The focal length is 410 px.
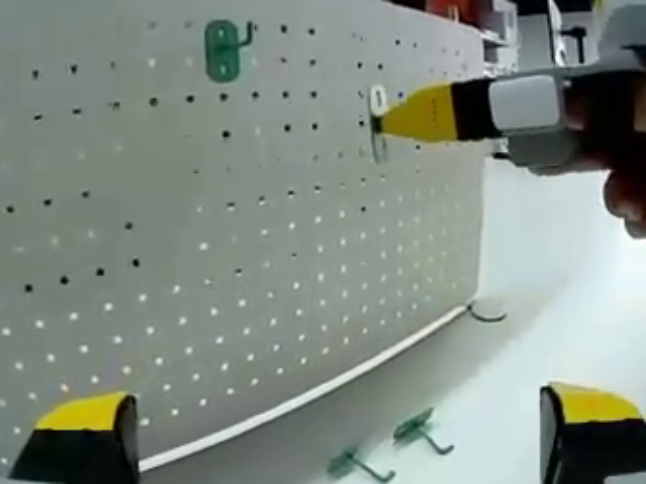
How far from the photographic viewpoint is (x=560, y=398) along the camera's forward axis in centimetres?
9.4

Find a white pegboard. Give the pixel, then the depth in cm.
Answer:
(101, 238), 23.5 cm

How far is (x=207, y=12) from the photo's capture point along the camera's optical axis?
0.784 feet

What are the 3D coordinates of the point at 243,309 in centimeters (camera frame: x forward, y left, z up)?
(31.6, 6.2, -5.4)

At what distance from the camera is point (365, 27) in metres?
0.325

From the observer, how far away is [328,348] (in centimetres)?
38.6

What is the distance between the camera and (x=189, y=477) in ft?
0.933

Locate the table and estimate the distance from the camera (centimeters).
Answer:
[562, 315], 48.6 centimeters

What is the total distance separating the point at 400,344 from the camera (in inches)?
18.07

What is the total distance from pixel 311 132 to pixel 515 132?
0.634 feet

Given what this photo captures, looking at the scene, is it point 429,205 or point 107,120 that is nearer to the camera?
point 107,120

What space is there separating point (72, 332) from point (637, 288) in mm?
730

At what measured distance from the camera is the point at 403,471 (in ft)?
0.944

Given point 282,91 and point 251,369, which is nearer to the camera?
point 282,91

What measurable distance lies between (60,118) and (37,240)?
2.98 inches

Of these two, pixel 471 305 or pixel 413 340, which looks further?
pixel 471 305

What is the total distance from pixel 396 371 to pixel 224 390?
19.0 cm

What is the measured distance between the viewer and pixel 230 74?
0.263 m

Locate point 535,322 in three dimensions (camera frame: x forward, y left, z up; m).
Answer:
(0.478, -0.276, -0.111)
